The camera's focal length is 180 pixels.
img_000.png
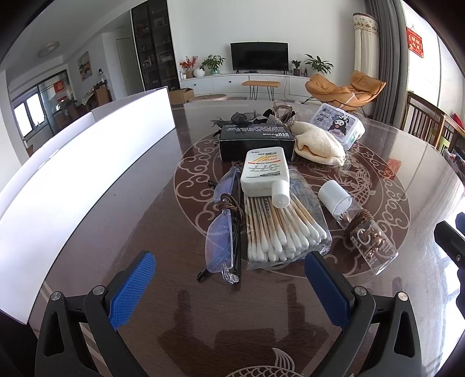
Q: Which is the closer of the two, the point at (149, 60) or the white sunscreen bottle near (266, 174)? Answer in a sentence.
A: The closer one is the white sunscreen bottle near (266, 174).
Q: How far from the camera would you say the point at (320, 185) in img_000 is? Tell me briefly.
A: Estimated at 7.9 inches.
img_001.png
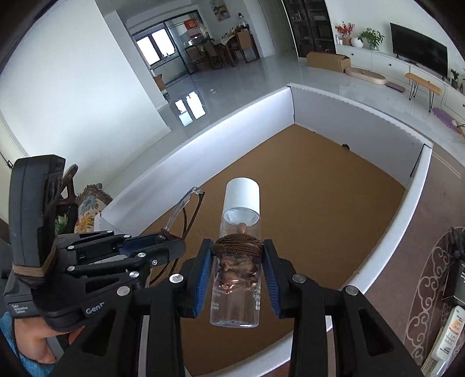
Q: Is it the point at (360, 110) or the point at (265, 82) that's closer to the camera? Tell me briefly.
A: Closer: the point at (360, 110)
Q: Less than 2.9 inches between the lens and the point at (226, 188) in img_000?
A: no
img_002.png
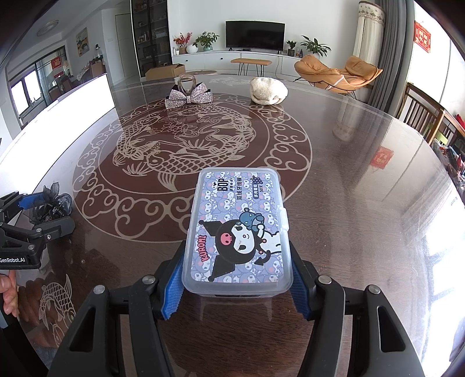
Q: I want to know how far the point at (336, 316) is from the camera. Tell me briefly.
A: Roughly 2.0 inches from the viewpoint.
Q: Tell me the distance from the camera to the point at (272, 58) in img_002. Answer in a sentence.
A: That's 76.0 inches.
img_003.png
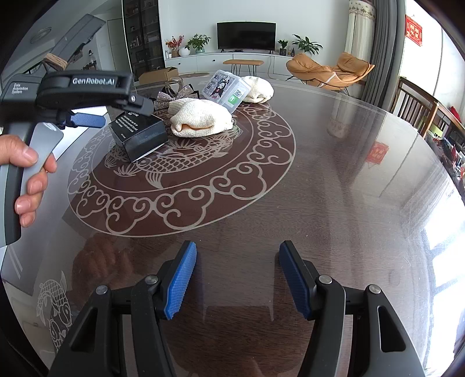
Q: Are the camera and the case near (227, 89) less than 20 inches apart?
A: yes
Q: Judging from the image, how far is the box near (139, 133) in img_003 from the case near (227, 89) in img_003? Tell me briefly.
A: 5.6 inches
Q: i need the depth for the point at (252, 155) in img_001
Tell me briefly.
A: 13.7 inches or so.
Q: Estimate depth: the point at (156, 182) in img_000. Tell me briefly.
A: Approximately 9.2 inches.
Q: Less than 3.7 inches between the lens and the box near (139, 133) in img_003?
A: no
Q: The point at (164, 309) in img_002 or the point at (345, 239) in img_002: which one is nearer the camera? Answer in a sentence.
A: The point at (164, 309) in img_002 is closest.
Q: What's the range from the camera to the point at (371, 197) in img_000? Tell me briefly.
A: Approximately 6.9 inches.
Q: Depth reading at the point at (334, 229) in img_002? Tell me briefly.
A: Roughly 5.4 inches.
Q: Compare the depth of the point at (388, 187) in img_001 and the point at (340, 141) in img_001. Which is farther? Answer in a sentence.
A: It would be the point at (340, 141) in img_001.
